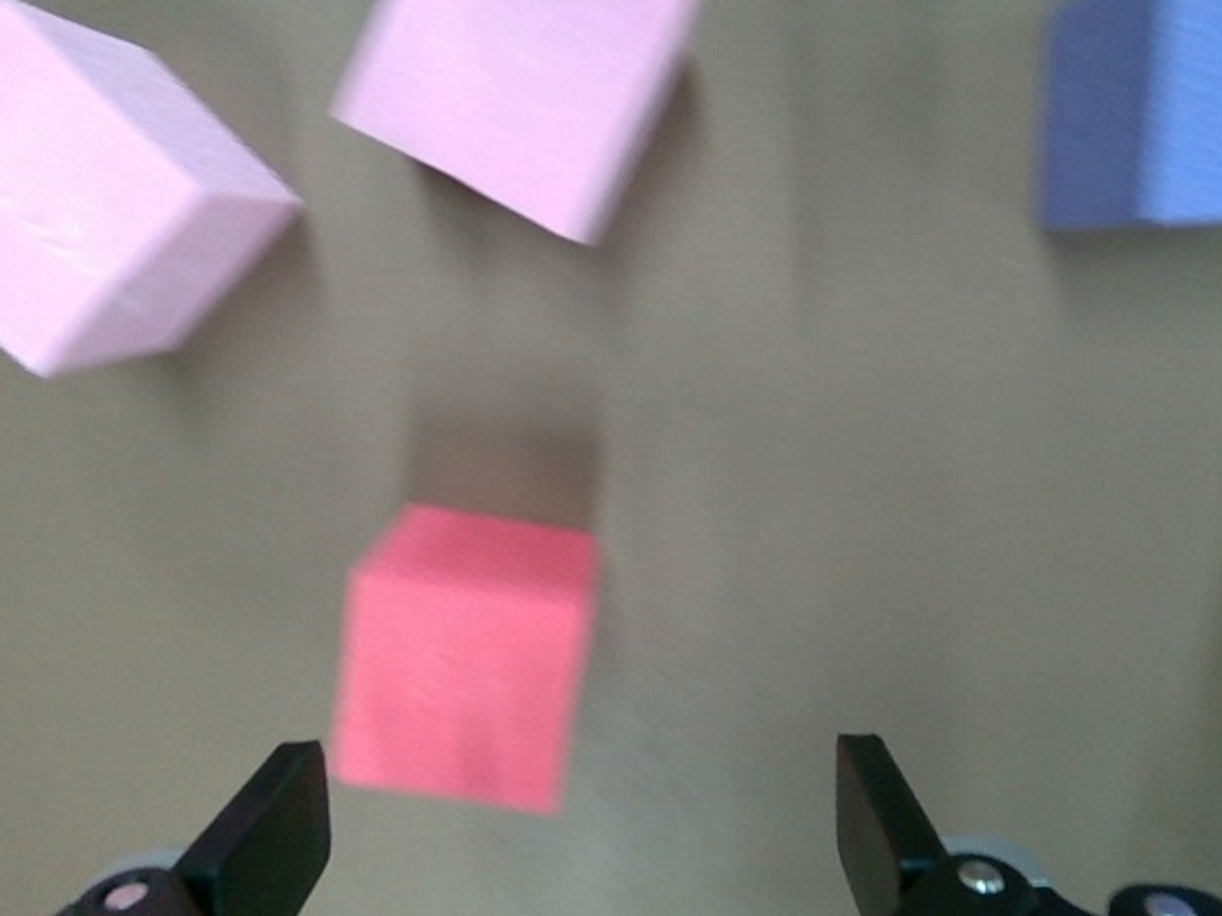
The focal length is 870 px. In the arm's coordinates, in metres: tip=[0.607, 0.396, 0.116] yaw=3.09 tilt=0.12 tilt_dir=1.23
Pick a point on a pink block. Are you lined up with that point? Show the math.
Pink block: at (94, 208)
Where the gripper would land: (614, 542)
Gap right in the picture: about -0.116 m
Gap up in the picture: about 0.103 m
Picture right, in the arm's axes = (cos(yaw), sin(yaw)) = (cos(3.09), sin(3.09)) = (-0.999, 0.052)
Picture up, in the arm's axes = (-sin(yaw), cos(yaw)) = (-0.052, -0.999)
Move = gap right * picture right + gap up * picture up = -0.116 * (-0.999, 0.052) + 0.103 * (-0.052, -0.999) = (0.111, -0.109) m
Target = tip + move = (0.607, 0.396) + (0.111, -0.109) = (0.718, 0.287) m
Length of the move = sqrt(0.111^2 + (-0.109)^2) = 0.156 m
Lined up (within 0.02 m)? 0.156 >= 0.02, so no
